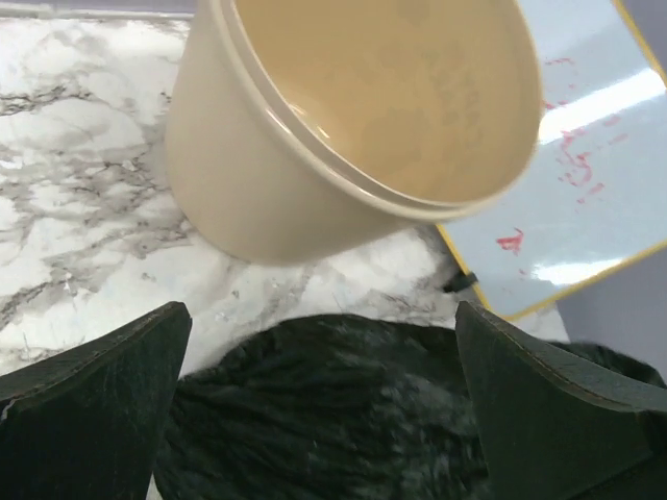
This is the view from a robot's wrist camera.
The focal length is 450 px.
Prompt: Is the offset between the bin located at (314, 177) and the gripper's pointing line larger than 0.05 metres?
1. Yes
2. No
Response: 2

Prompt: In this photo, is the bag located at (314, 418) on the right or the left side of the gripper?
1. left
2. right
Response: 1

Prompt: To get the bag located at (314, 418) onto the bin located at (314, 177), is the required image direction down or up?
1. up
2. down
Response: 1

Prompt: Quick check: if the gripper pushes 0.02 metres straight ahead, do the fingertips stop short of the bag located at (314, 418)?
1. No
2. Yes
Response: 2

